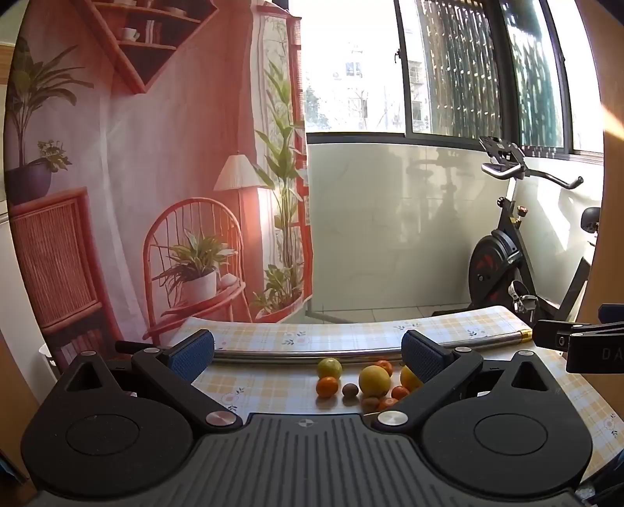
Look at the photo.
**Question:** Please estimate how far the surface at column 68, row 207 lies from the surface at column 262, row 301.
**Answer:** 0.85 meters

**Question:** I'd like to know the distance between the surface at column 179, row 32 and the surface at column 360, row 119.
**Answer:** That's roughly 1.16 meters.

**Question:** I want to know how far the surface at column 169, row 65 is from the camera.
**Answer:** That's 0.64 meters.

**Question:** In terms of distance to the camera, which is greater: the surface at column 270, row 288 or the surface at column 360, row 119?
**Answer:** Looks like the surface at column 360, row 119.

**Question:** Estimate the distance that separates the surface at column 488, row 231 and the surface at column 270, row 288.
**Answer:** Around 1.37 meters, point to point.

**Question:** What's the distance from my viewpoint to the surface at column 68, row 207?
**Answer:** About 0.50 meters from the camera.

**Question:** Checking: how far is the surface at column 179, row 32 from my camera right now?
**Answer:** 0.61 meters.

